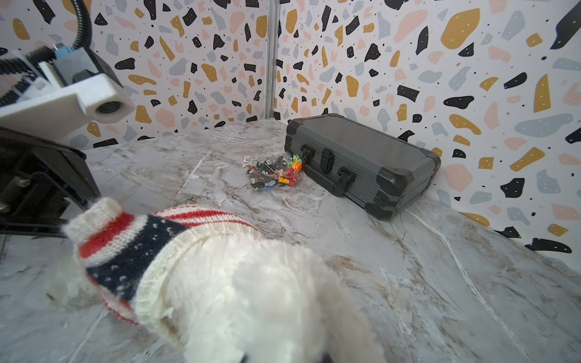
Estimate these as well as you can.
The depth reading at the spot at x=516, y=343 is 0.254 m.
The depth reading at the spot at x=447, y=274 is 0.325 m.
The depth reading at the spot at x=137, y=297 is 0.125 m.
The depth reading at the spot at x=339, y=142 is 0.462 m.
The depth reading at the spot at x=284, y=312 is 0.075 m.
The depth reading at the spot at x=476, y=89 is 0.425 m.
